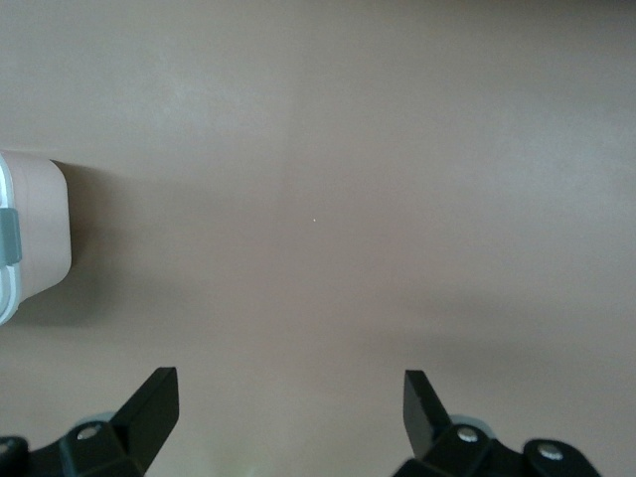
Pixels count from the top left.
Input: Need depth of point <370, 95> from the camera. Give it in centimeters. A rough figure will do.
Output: About 53 cm from the camera.
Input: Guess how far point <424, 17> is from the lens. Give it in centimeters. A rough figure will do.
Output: About 51 cm from the camera.
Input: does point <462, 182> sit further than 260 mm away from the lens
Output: Yes.
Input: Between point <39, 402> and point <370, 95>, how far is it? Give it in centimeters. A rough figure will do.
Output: Approximately 72 cm.
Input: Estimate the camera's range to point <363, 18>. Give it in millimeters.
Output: The depth is 517 mm.
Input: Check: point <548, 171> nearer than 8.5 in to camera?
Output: No.
